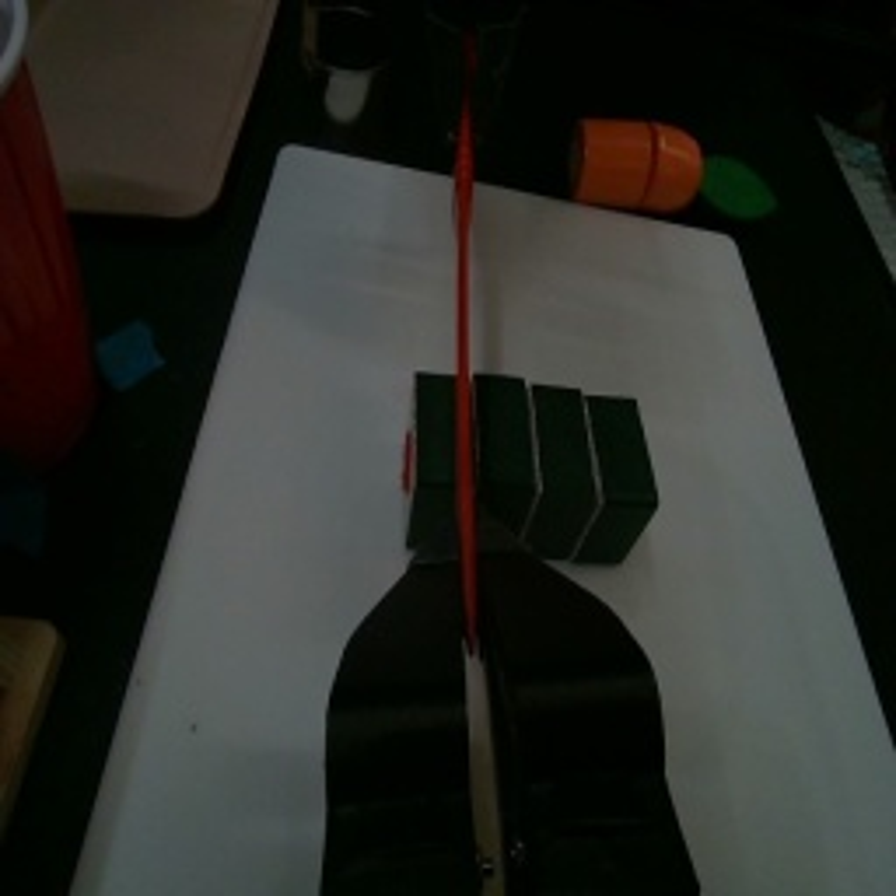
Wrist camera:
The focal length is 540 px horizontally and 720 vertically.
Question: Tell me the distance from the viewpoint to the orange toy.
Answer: 31 cm

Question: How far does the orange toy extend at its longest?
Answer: 8 cm

